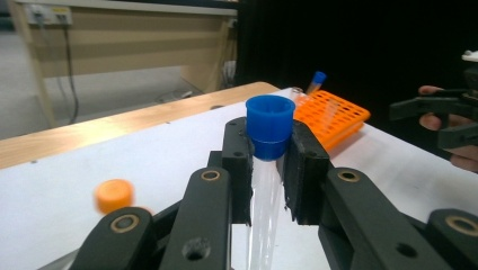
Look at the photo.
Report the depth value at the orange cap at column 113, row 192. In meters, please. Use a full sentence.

The range from the camera to the orange cap at column 113, row 192 is 0.143 meters.

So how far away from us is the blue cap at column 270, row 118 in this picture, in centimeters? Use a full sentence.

The blue cap at column 270, row 118 is at a depth of 8.8 centimeters.

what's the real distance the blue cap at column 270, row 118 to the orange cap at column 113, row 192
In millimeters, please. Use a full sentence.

A straight line from the blue cap at column 270, row 118 to the orange cap at column 113, row 192 would be 109 millimeters long.

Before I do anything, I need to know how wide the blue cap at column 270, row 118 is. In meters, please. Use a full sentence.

The span of the blue cap at column 270, row 118 from edge to edge is 0.017 meters.

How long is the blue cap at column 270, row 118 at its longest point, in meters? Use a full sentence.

From one end to the other, the blue cap at column 270, row 118 is roughly 0.027 meters.

